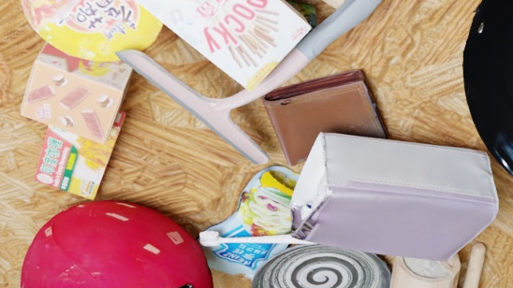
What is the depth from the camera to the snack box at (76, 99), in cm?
91.2
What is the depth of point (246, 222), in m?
1.039
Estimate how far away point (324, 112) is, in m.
0.942
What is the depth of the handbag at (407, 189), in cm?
95.4
